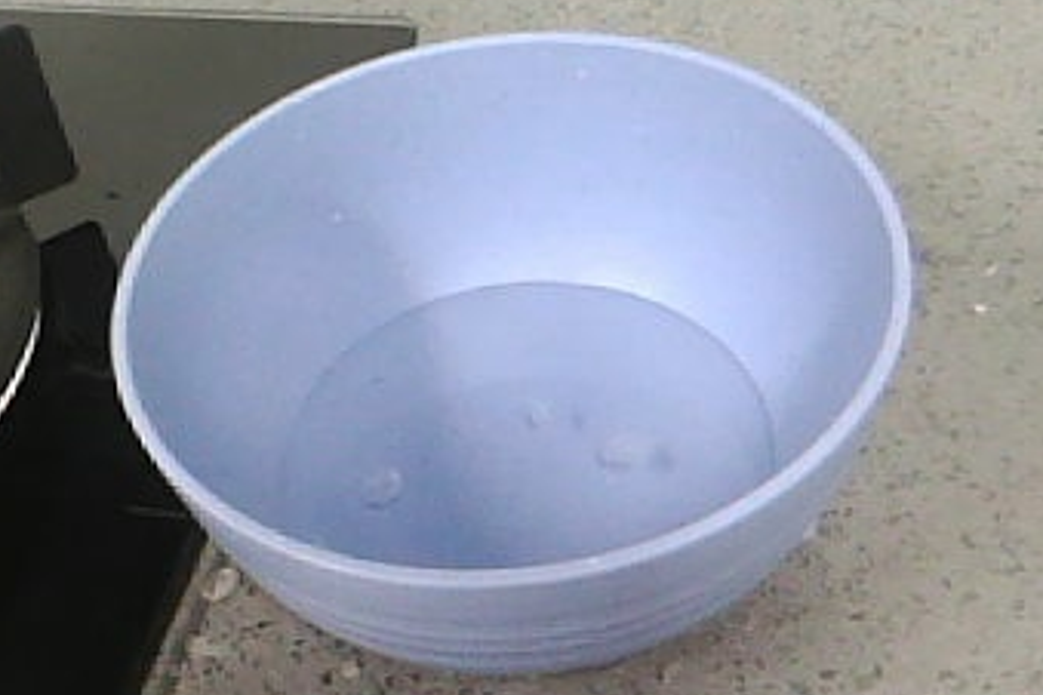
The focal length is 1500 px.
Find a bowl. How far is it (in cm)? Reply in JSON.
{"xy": [509, 339], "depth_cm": 34.7}
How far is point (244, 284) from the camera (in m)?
0.322
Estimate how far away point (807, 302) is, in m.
0.311
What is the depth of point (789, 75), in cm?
42.3
